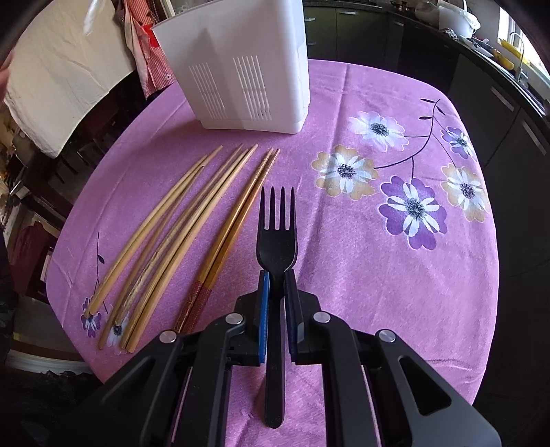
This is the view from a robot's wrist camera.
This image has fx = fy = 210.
1. Relative to the camera, is the black plastic fork seen at (276, 246) farther off than the point at (248, 229)? Write 1 for yes and 0 for no.
0
2. Relative to the camera, is the point at (113, 121) farther off than the pink flowered tablecloth seen at (343, 258)? Write 1 for yes and 0 for no.
1
3. Relative to the camera, is the point at (387, 197) farther off than the point at (199, 138)? Write 1 for yes and 0 for no.
0
4. Relative to the camera, is the white slotted utensil holder seen at (240, 68) farther off than the point at (432, 282)? Write 1 for yes and 0 for no.
1
